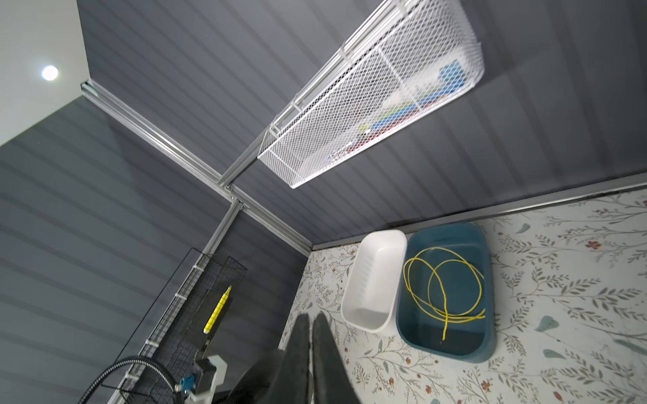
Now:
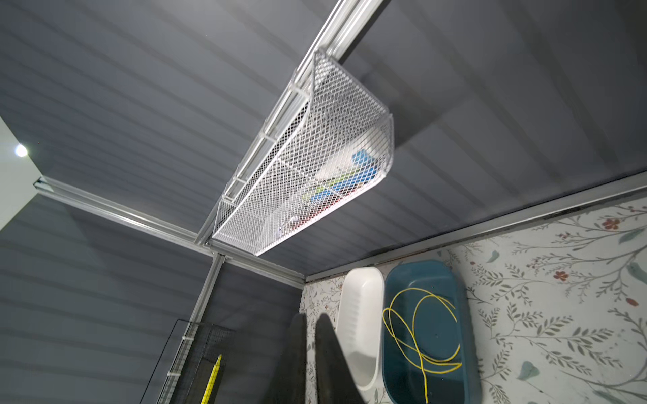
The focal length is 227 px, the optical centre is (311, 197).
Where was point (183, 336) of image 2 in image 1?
[194, 265]
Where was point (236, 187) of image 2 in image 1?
[288, 116]
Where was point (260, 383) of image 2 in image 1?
[256, 331]
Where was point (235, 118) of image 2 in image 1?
[313, 37]
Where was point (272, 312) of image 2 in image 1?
[276, 269]
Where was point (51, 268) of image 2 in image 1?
[85, 168]
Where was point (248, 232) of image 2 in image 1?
[298, 155]
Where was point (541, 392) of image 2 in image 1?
[559, 341]
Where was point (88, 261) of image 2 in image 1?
[118, 171]
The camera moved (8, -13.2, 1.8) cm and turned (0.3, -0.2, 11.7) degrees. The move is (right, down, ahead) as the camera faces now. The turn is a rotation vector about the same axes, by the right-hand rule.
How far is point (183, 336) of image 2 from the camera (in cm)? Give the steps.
Same point in image 1: (194, 265)
Lens distortion: small, but non-square pixels can throw off triangulation
Depth by eye ≈ 72.6 cm
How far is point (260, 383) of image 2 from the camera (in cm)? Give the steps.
Same point in image 1: (256, 331)
Lens distortion: small, but non-square pixels can throw off triangulation
Depth by eye ≈ 81.0 cm
